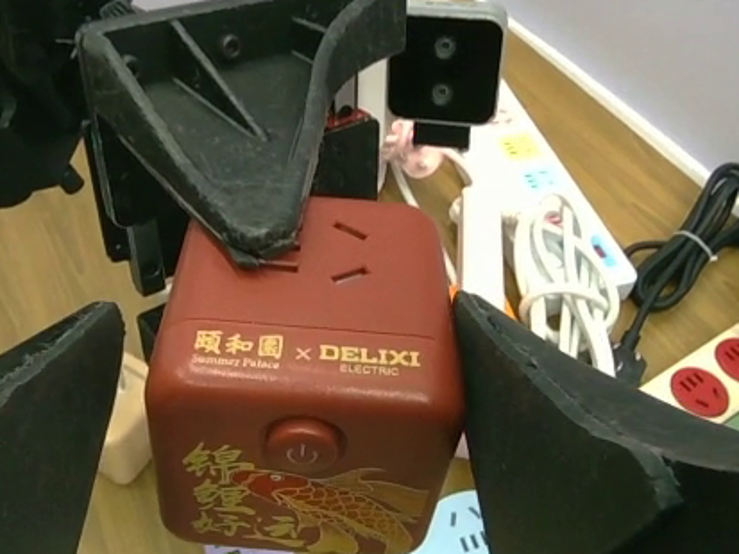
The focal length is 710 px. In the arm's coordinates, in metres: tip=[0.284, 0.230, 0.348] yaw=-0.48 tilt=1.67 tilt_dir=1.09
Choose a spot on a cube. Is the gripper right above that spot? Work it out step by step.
Cube: pixel (306, 369)
Going straight down, the gripper lands at: (285, 312)
Error right in the image ≈ 0.004 m
Error up in the image ≈ -0.026 m
Image right, in the arm's axes = (cos(yaw), sin(yaw)) = (cos(-0.48), sin(-0.48)) = (0.887, -0.462)
Image up, in the arm's axes = (-sin(yaw), cos(yaw)) = (0.462, 0.887)
Move = error right × image right + error up × image up = 0.004 × (0.887, -0.462) + (-0.026) × (0.462, 0.887) = (-0.008, -0.025) m
Target = tip + move = (0.284, 0.230) + (-0.008, -0.025) = (0.276, 0.205) m
Distance to move = √((-0.008)² + (-0.025)²) = 0.026 m
Lined up (within 0.02 m)? 0.026 ≥ 0.02, so no
